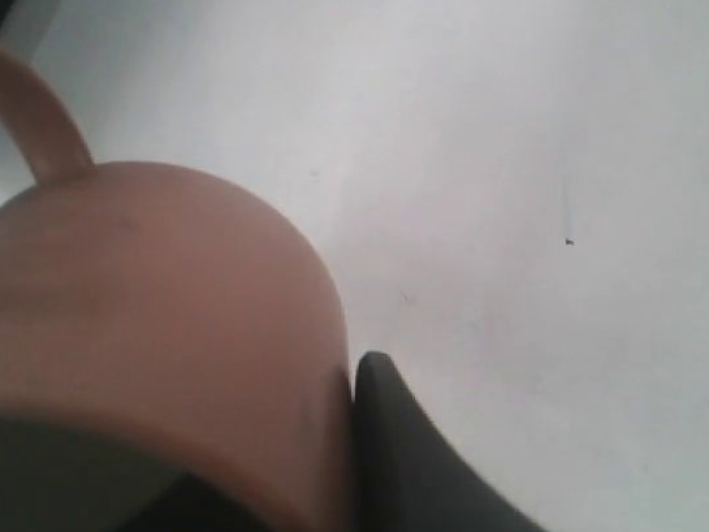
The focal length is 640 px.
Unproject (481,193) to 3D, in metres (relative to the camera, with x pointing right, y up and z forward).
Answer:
(0.050, 0.029, 0.254)

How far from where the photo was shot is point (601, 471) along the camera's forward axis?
259 mm

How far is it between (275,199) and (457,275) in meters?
0.078

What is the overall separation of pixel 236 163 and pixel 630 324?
168 millimetres

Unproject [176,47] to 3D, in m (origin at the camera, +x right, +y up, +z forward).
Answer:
(-0.070, 0.086, 0.249)

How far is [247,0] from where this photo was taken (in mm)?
250

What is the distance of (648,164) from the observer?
257mm

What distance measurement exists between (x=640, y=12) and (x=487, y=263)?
4.59 inches

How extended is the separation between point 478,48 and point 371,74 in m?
0.043

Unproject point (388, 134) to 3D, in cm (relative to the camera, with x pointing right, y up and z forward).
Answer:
(1.3, 5.2, 25.2)

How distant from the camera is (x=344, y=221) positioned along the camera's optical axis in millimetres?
252

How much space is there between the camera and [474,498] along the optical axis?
0.074 m

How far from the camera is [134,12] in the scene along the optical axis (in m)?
0.248

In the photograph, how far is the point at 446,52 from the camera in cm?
25.3

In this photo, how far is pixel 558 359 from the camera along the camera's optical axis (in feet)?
0.843

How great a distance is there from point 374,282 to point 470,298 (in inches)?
1.52

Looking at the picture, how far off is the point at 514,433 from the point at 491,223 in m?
0.083

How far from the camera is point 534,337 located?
10.09 inches
